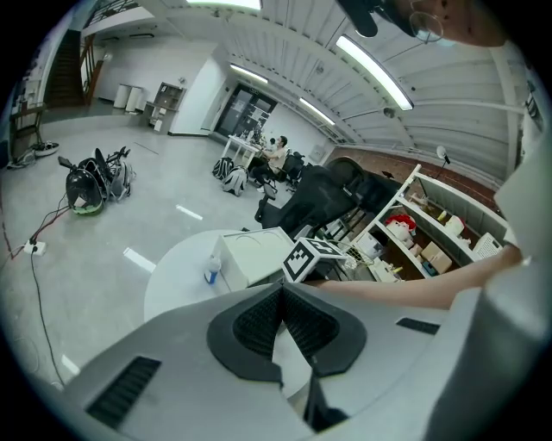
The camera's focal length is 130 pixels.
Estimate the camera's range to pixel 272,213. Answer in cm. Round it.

Approx. 102 centimetres.

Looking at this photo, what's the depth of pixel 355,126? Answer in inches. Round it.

Approx. 115 inches.

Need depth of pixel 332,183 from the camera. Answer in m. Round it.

Approx. 0.72 metres.

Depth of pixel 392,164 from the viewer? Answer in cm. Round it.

Approx. 216 centimetres.

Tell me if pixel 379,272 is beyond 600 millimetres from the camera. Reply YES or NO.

YES.

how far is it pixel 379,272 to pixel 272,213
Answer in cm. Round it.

Approx. 126 centimetres.

